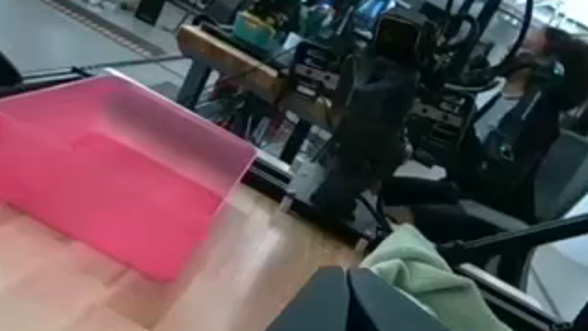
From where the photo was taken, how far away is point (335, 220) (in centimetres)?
74.6

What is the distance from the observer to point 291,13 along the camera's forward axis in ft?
6.938

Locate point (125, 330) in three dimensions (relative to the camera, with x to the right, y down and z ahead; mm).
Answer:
(-111, 108, 392)

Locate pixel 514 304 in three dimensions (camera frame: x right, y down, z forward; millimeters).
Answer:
(294, 185, 793)

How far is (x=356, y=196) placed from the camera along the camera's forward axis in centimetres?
75.4

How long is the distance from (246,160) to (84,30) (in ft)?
13.404

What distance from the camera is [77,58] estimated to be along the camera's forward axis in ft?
12.312

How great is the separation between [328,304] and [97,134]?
632mm

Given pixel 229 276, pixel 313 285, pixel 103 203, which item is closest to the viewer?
pixel 313 285

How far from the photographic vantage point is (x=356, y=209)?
767 millimetres

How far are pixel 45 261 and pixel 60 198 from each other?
55mm

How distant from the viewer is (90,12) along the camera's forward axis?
485.4 centimetres

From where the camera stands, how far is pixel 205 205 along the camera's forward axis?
648 millimetres

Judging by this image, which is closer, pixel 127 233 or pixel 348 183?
pixel 127 233

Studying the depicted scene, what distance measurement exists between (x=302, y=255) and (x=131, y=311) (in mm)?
269

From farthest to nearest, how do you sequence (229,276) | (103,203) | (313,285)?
(229,276) > (103,203) > (313,285)

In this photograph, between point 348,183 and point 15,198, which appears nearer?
point 15,198

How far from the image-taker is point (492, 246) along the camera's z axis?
726 mm

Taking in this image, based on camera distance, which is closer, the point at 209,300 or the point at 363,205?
the point at 209,300

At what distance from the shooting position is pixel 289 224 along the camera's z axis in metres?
0.719

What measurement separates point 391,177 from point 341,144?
0.079 metres

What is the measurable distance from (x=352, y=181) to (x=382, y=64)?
0.524 ft

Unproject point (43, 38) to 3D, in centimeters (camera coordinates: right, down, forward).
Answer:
(-156.9, -79.6, 382.3)
